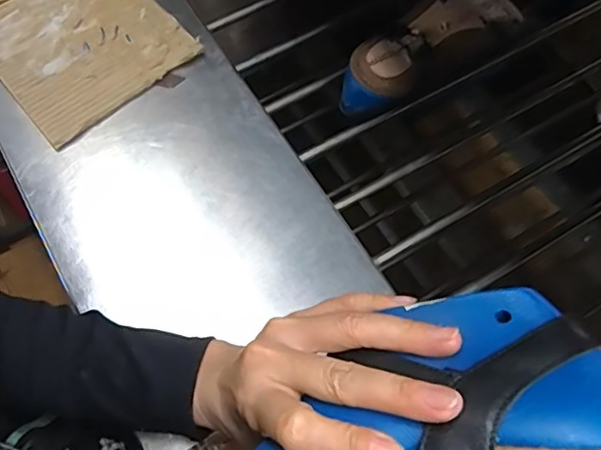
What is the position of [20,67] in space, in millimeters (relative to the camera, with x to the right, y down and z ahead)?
(-278, -156, 509)

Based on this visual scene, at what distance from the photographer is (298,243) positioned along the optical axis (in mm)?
489

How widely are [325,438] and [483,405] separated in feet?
0.202

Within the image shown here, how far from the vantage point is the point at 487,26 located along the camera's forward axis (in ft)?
1.984

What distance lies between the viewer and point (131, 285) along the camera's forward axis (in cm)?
45.5

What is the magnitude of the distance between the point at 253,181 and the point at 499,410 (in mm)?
322

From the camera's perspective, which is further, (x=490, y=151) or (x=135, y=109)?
(x=490, y=151)

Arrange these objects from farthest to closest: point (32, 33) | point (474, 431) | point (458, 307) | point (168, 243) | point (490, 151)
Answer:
point (490, 151), point (32, 33), point (168, 243), point (458, 307), point (474, 431)

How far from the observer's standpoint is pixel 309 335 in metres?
0.275

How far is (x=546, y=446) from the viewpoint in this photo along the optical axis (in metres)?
0.218

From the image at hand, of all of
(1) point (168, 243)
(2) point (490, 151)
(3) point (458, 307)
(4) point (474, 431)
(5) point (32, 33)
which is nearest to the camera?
(4) point (474, 431)

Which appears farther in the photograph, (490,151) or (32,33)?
(490,151)

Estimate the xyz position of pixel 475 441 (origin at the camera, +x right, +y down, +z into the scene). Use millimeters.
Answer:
(63, 80, 223)

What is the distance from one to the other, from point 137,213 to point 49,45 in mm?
206

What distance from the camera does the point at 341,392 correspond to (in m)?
0.242

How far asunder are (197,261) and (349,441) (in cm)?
27.0

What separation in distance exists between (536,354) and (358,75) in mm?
369

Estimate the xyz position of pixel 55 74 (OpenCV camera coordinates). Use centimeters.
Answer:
(-24.3, -15.0, 51.4)

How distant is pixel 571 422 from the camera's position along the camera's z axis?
8.72 inches

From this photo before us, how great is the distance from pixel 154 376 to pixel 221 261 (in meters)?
0.156

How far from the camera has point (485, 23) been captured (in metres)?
0.607

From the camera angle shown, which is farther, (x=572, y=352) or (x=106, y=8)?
(x=106, y=8)

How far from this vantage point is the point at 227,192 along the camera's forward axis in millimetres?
495
